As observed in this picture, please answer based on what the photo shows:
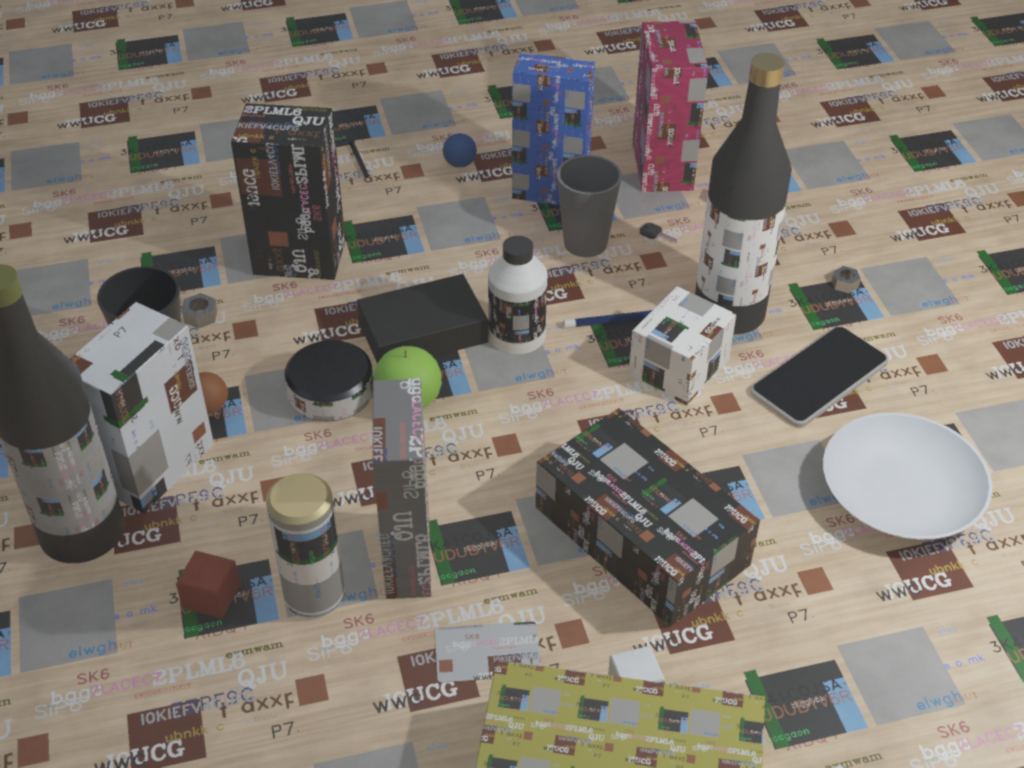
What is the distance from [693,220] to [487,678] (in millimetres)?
639

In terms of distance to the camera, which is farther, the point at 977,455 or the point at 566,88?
the point at 566,88

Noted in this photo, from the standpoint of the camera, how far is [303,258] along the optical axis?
4.887ft

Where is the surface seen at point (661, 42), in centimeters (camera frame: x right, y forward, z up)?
(16.3, 153.7, 37.2)

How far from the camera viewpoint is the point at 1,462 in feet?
4.348

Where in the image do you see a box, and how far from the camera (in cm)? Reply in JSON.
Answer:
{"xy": [681, 345], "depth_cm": 134.8}

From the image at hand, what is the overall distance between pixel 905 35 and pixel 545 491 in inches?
37.37

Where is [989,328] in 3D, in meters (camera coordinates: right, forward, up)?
(0.494, 1.461, 0.057)

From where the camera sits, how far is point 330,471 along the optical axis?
51.95 inches

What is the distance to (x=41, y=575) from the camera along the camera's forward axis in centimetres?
123.4

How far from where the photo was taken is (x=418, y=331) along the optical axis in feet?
4.607

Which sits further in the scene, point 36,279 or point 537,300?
point 36,279

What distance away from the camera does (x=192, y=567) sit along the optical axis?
1194 millimetres

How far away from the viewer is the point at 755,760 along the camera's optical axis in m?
1.045

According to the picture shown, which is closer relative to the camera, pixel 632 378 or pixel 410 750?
pixel 410 750

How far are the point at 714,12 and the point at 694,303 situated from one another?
0.661m

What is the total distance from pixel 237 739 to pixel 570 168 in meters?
0.702

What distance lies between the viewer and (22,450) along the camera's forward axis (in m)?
1.138
